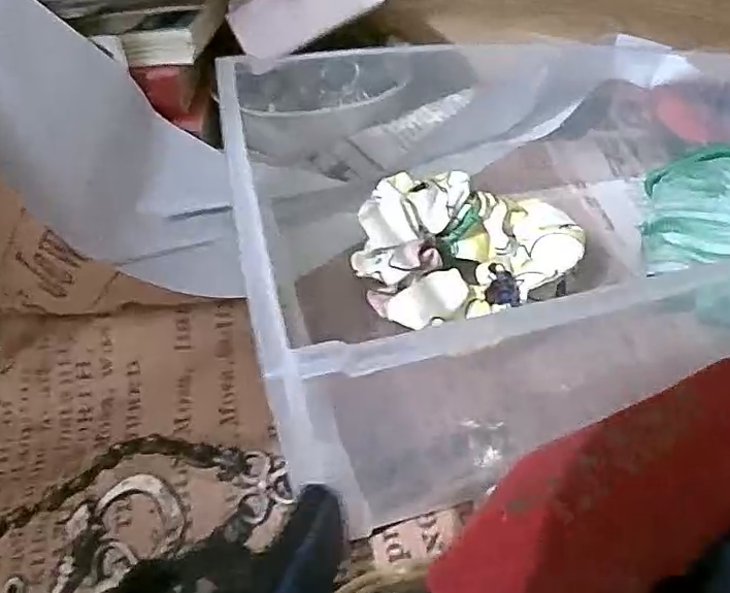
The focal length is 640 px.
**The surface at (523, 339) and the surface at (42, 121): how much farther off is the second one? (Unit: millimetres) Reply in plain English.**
The offset in depth of the surface at (42, 121) relative to the surface at (523, 339) is 103 mm.

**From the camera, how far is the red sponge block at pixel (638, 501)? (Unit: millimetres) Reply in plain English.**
The camera is separated from the red sponge block at pixel (638, 501) by 89 mm.

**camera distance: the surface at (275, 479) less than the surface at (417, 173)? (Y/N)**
Y

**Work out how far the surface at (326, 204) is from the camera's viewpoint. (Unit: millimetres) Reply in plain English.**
The surface at (326, 204) appears at a camera distance of 281 mm.

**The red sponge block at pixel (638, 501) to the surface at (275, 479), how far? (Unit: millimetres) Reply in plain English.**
The 3D distance between the red sponge block at pixel (638, 501) and the surface at (275, 479) comes to 120 mm.

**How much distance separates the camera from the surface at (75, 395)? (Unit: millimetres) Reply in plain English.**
Along the camera's viewing axis, the surface at (75, 395) is 212 mm out.

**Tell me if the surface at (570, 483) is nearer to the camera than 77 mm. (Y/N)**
N

